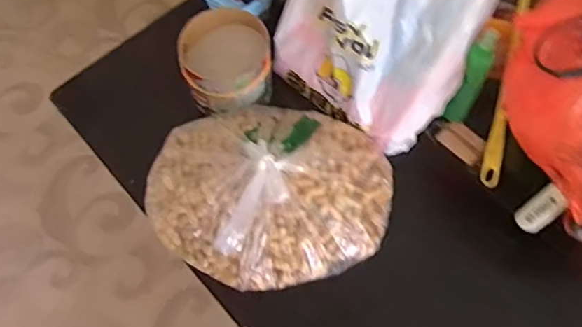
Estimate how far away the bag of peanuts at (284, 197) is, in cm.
78.0
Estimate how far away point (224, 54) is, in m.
0.828
